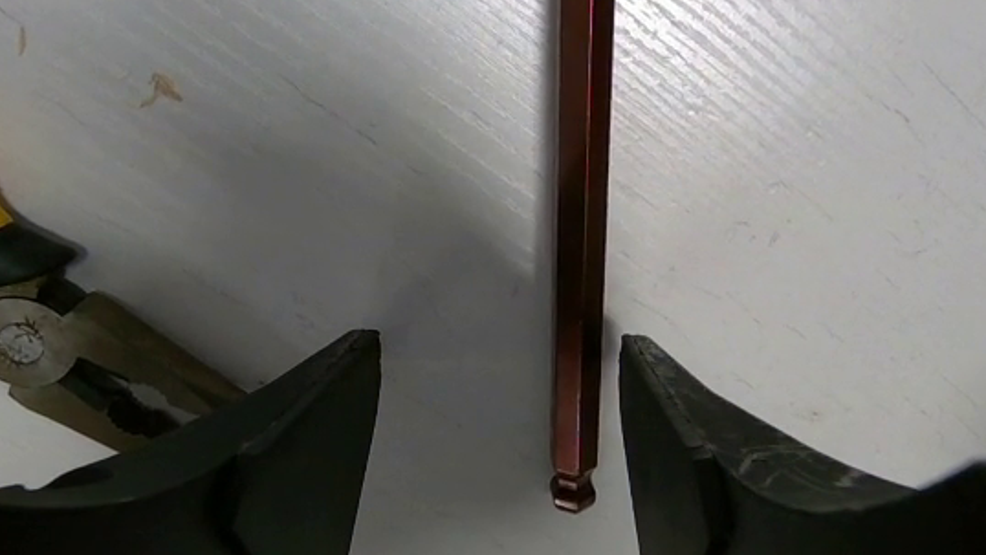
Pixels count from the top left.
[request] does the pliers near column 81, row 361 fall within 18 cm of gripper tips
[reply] Yes.
